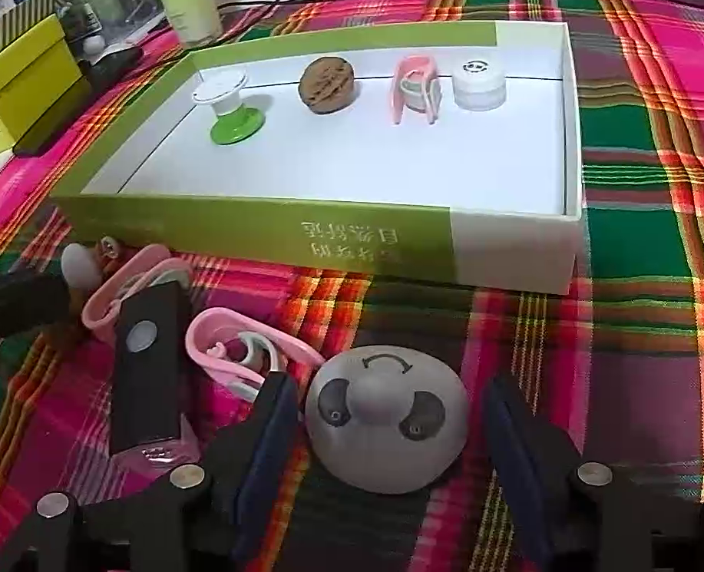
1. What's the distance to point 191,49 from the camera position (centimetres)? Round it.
40 centimetres
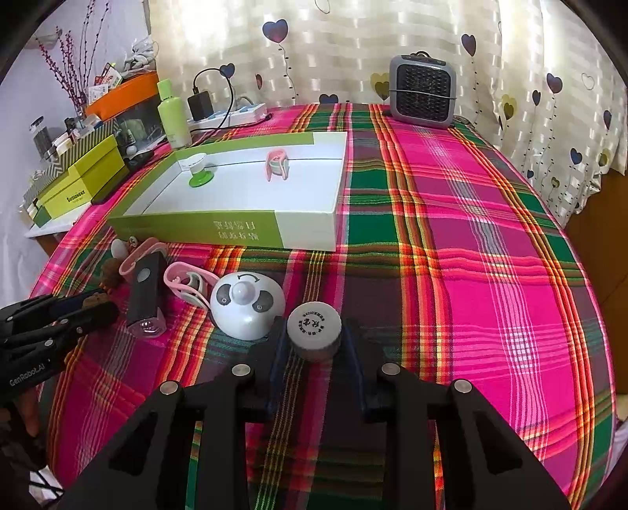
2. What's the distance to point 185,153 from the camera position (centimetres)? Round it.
28 centimetres
